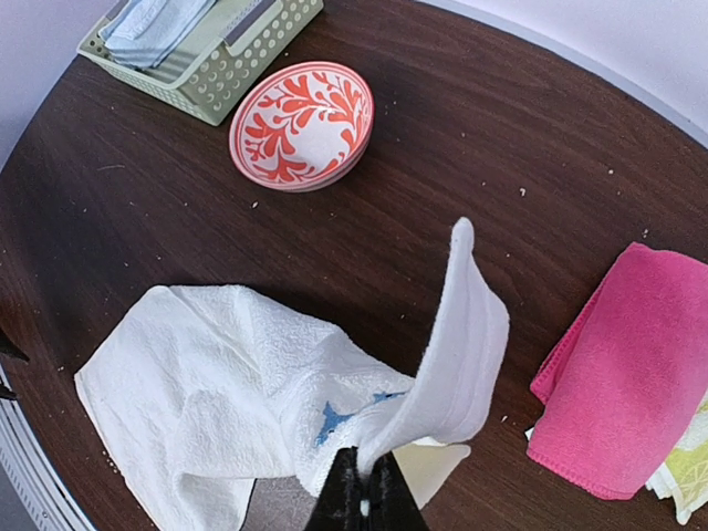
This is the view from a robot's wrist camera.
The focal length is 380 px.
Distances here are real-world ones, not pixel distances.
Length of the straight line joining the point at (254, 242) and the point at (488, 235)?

189 mm

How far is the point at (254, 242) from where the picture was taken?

309 mm

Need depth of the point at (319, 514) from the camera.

61 mm

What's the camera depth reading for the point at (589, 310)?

230 mm

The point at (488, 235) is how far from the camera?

272 mm

